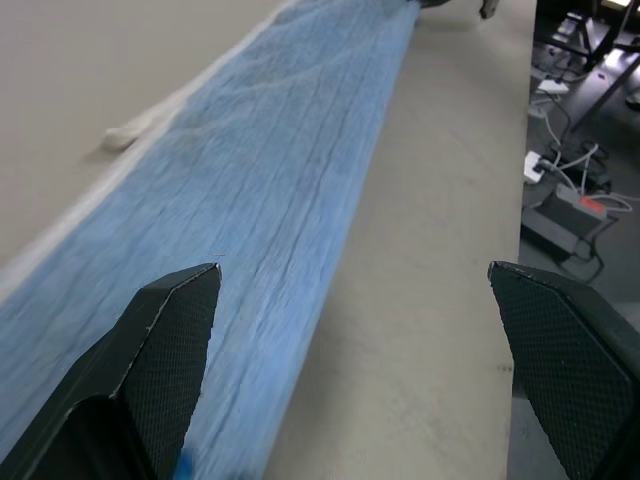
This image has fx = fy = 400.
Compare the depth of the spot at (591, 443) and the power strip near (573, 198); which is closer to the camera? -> The spot at (591, 443)
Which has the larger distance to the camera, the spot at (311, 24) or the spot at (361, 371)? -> The spot at (311, 24)
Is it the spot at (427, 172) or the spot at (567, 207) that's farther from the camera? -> The spot at (567, 207)
